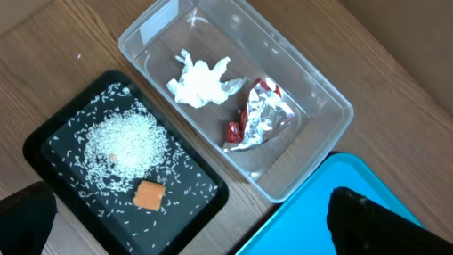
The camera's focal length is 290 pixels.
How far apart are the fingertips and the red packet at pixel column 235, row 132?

35.6 cm

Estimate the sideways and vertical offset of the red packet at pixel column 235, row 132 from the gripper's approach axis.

right by 6.6 cm / down by 17.4 cm

